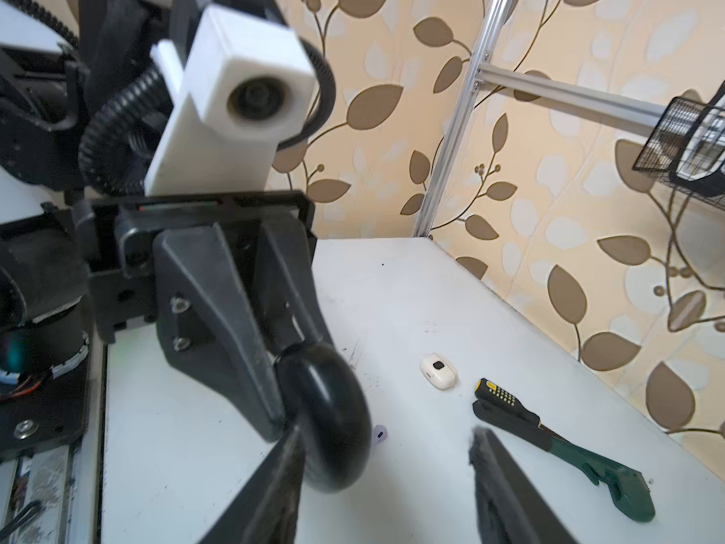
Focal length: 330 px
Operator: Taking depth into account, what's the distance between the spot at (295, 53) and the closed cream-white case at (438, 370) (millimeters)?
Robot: About 434mm.
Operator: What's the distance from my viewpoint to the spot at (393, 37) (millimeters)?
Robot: About 665mm.
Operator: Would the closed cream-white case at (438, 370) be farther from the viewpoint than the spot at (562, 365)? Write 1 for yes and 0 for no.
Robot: 0
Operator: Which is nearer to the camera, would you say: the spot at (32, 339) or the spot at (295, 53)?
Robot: The spot at (295, 53).
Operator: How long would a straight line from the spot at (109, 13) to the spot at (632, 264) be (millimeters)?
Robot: About 729mm.
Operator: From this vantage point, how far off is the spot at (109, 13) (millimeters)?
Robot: About 161mm.
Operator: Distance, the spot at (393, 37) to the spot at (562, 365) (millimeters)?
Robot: About 695mm.
